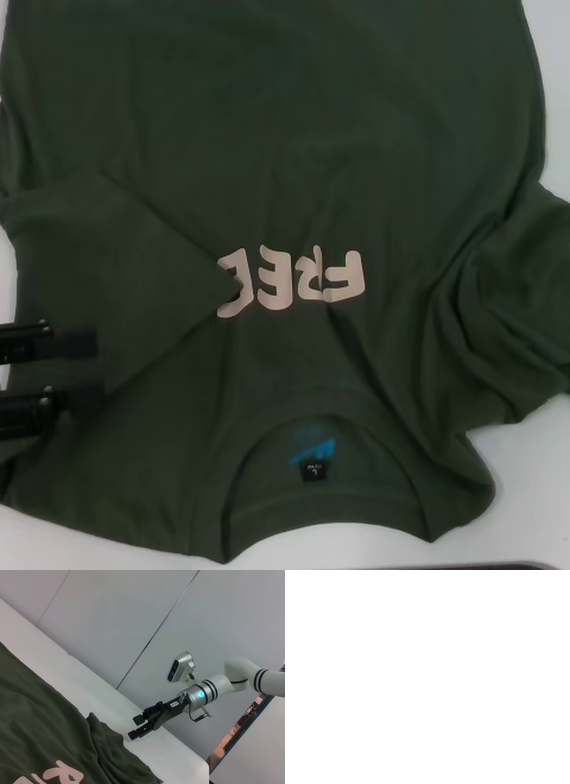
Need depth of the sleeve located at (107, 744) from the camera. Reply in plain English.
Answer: Around 19.4 inches.
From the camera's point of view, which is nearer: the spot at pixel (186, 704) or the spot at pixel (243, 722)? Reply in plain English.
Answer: That's the spot at pixel (186, 704).
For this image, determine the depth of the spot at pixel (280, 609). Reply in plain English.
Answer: Somewhere near 31.9 inches.
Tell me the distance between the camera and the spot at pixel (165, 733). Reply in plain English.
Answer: I'd estimate 33.4 inches.
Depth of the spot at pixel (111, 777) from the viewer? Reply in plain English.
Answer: 16.8 inches, roughly.
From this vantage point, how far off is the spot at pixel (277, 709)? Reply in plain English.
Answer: Somewhere near 81.4 inches.
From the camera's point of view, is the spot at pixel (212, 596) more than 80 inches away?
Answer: no
